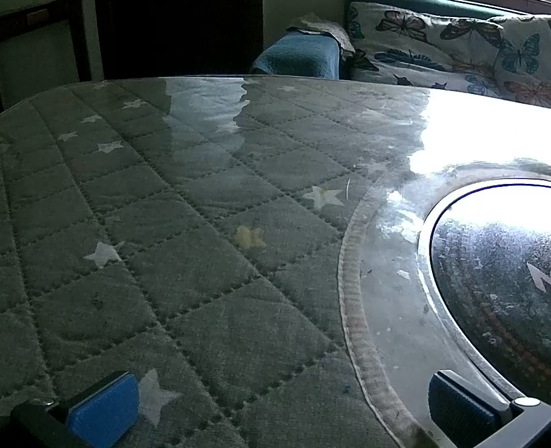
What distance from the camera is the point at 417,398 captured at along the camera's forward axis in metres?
0.157

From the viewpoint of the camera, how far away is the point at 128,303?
0.205 meters

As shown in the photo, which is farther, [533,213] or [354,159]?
[354,159]

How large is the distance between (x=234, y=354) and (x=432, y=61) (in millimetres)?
1693

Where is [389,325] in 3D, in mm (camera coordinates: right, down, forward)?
(50, 44, 191)

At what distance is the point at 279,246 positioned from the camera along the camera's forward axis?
9.53 inches

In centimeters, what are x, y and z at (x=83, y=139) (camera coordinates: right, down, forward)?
(-17.9, -8.2, 39.6)

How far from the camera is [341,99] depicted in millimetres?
468

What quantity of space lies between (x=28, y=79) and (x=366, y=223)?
2694 millimetres

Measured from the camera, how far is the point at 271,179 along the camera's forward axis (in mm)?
308

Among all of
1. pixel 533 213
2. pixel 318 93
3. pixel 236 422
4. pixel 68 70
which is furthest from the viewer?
pixel 68 70

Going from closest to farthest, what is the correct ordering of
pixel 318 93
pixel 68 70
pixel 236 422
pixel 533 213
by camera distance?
pixel 236 422 < pixel 533 213 < pixel 318 93 < pixel 68 70

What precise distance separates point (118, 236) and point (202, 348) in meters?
0.105

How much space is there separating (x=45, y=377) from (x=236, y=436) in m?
0.086

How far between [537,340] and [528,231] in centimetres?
9.4

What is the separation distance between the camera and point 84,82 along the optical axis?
59.7 centimetres

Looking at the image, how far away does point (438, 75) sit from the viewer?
61.66 inches

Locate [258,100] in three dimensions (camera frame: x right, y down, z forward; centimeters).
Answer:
(-1.8, -13.0, 46.5)

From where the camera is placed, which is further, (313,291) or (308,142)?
(308,142)

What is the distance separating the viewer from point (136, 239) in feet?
0.826

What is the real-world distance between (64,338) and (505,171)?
317mm

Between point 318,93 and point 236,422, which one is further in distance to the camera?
point 318,93

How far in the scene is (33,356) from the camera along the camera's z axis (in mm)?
175
